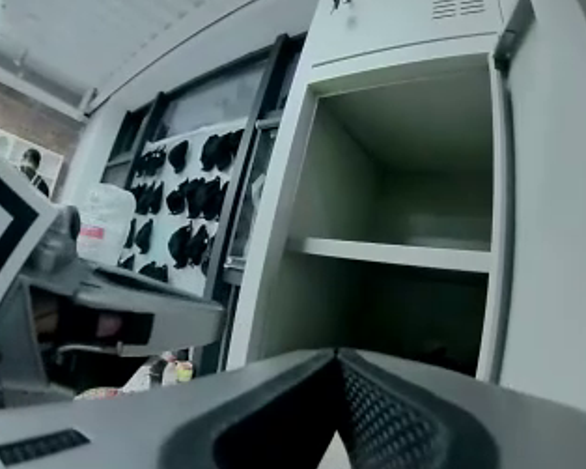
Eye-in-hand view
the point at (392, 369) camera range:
0.089 m
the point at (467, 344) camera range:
0.497 m
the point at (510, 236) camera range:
0.186 m
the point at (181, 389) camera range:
0.079 m
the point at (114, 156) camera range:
3.392 m
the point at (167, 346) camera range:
0.151 m
